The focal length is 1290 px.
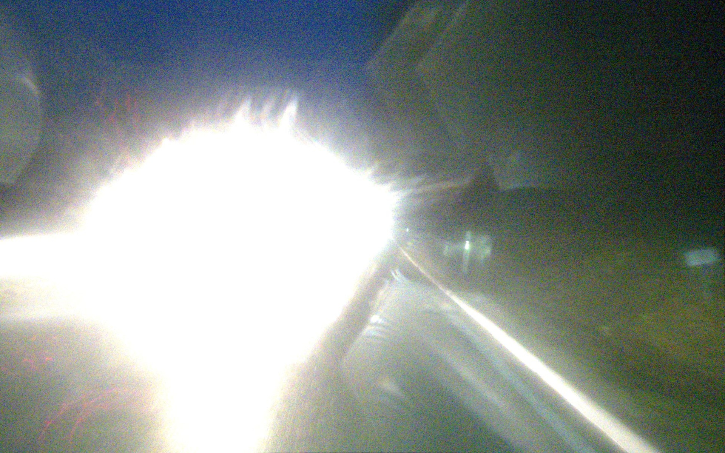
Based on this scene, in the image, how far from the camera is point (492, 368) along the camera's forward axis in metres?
12.1

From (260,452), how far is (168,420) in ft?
4.27

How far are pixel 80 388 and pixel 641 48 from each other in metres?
19.8

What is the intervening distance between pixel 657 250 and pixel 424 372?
6355mm

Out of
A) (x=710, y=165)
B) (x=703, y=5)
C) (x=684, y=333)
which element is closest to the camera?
(x=684, y=333)

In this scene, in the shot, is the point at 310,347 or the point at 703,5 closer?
the point at 310,347

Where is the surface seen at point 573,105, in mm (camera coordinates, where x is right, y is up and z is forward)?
(6076, 3291, 36786)

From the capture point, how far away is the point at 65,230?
31618 mm

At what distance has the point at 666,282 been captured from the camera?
14.9 meters

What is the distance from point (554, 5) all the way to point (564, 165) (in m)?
6.68

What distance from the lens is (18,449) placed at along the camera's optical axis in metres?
7.77

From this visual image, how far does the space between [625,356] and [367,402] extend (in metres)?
3.13

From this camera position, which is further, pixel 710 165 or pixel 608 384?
pixel 710 165

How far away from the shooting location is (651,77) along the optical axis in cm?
2649

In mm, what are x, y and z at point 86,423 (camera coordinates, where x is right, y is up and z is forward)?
(-1846, -1351, 8718)

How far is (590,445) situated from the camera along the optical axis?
8201 millimetres

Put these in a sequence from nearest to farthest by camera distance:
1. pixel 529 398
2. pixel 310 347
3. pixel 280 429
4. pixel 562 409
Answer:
pixel 280 429, pixel 562 409, pixel 529 398, pixel 310 347

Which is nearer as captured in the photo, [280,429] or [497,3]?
[280,429]

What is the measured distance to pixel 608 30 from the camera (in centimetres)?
3288

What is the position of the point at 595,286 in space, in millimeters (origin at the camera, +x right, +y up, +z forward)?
(3212, -879, 17648)

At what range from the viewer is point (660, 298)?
14407 mm

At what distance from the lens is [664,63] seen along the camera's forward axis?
24472 mm

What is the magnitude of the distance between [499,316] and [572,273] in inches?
171
